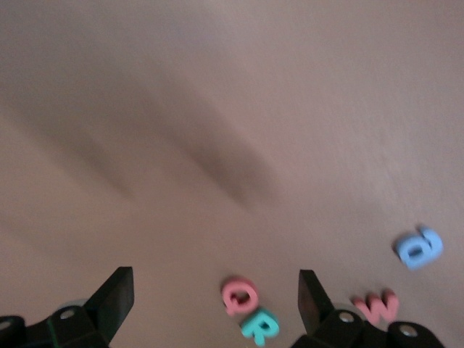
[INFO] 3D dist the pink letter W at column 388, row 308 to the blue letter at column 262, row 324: 114 mm.
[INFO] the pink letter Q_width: 32 mm.
